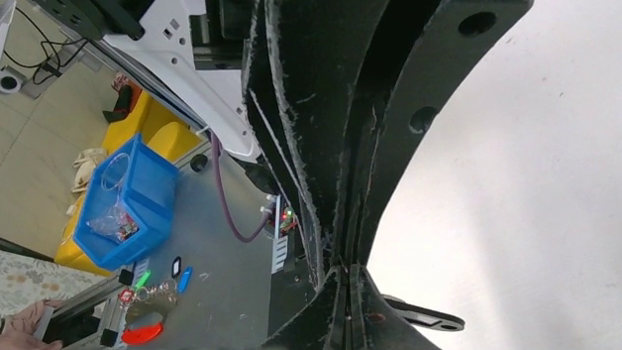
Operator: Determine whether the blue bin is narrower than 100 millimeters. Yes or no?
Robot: no
